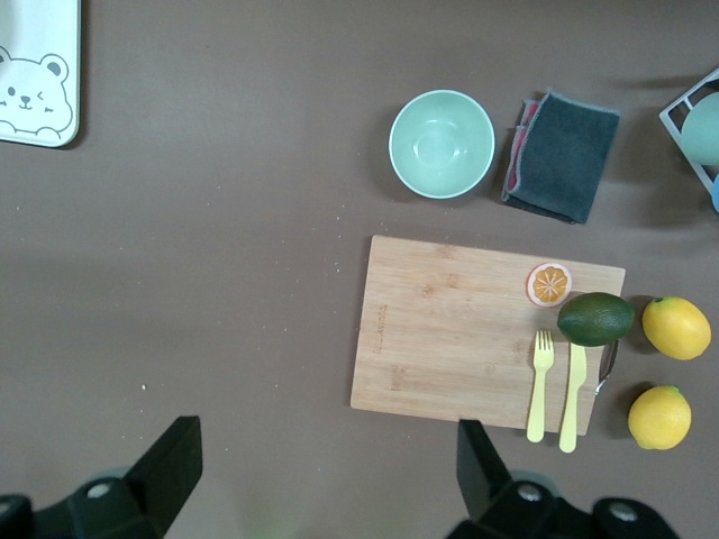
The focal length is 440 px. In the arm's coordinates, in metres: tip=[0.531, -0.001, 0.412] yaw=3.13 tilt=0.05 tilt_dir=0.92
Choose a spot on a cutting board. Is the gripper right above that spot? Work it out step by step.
Cutting board: pixel (451, 322)
Going straight down, the gripper lands at: (359, 268)
Offset right in the image ~ 0.119 m
Offset up in the image ~ -0.071 m
Image right, in the arm's axes = (cos(yaw), sin(yaw)) = (cos(3.13), sin(3.13)) = (-1.000, 0.012)
Image up, in the arm's axes = (-sin(yaw), cos(yaw)) = (-0.012, -1.000)
Move = offset right * image right + offset up * image up = 0.119 * (-1.000, 0.012) + (-0.071) * (-0.012, -1.000) = (-0.118, 0.072) m
Target = tip + move = (0.531, -0.001) + (-0.118, 0.072) = (0.413, 0.071) m
Distance to move = sqrt((-0.118)**2 + 0.072**2) = 0.138 m
Lined up (within 0.02 m)? 0.138 >= 0.02, so no
